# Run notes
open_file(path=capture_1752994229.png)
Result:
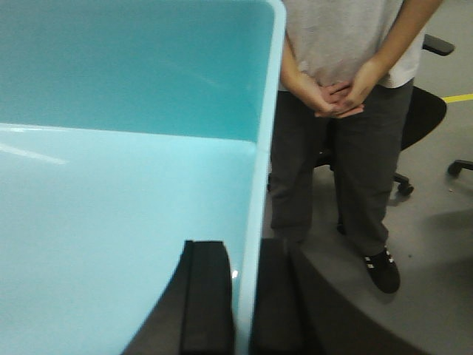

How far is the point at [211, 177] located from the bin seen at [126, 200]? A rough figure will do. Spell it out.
sixty millimetres
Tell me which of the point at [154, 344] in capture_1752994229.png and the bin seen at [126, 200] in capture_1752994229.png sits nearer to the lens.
the point at [154, 344] in capture_1752994229.png
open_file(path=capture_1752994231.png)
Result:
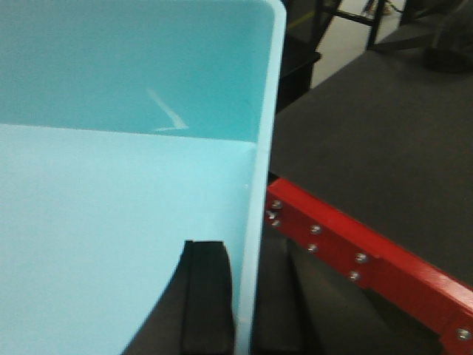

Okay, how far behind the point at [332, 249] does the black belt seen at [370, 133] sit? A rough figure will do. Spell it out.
one hundred forty-four millimetres
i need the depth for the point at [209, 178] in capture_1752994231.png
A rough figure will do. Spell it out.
two hundred twenty-six millimetres
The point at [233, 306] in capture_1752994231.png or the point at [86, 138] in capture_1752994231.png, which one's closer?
the point at [233, 306] in capture_1752994231.png
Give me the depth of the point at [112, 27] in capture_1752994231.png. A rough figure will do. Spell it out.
two hundred twelve millimetres
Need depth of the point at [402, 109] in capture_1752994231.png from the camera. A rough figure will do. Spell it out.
seven hundred thirty-nine millimetres
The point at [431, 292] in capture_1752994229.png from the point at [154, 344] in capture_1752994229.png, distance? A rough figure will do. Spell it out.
one thousand four hundred sixty-five millimetres
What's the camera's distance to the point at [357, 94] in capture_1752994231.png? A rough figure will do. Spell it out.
seven hundred eighty-four millimetres
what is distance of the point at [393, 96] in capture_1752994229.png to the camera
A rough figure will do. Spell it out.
eight hundred sixty-four millimetres
